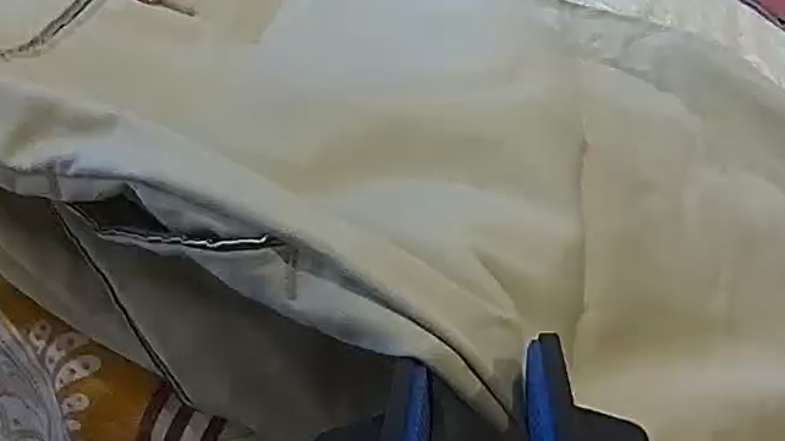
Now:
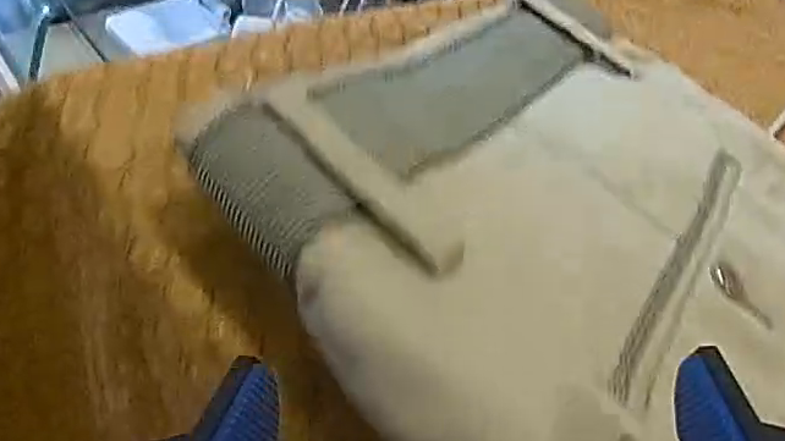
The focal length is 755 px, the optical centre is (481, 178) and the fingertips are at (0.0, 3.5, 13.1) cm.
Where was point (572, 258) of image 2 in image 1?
out of view
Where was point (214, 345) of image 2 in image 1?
out of view
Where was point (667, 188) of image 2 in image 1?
out of view
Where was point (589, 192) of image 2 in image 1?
out of view
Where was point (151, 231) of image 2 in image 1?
out of view
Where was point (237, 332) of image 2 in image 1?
out of view
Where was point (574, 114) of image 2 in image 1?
out of view
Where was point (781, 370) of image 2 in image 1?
[195, 41]
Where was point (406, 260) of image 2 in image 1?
out of view
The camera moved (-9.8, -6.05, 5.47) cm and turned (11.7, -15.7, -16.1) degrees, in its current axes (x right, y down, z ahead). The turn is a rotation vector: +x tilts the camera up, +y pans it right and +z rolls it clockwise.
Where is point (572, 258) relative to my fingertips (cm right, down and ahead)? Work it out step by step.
Same point in image 1: out of view, so can't triangulate
Estimated depth ≈ 17.6 cm
Right of the camera = (x - centre x) × depth / focal length = (572 - 481) × 17.6 / 755 = 2.1 cm
Down from the camera = (y - centre y) × depth / focal length = (258 - 178) × 17.6 / 755 = 1.9 cm
Offset = (right, down, depth) - fingertips = (2.1, 1.9, 17.6) - (0.0, 3.5, 13.1) = (2.1, -1.6, 4.5) cm
Between the fingers? no
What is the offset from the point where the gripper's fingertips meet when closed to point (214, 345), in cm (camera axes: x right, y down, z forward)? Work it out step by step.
Same point in image 1: out of view, so can't triangulate
Estimated depth ≈ 14.1 cm
Right of the camera ≈ -5.3 cm
Down from the camera ≈ 3.3 cm
Offset = (right, down, depth) - fingertips = (-5.3, 3.3, 14.1) - (0.0, 3.5, 13.1) = (-5.3, -0.2, 1.0) cm
Between the fingers? no
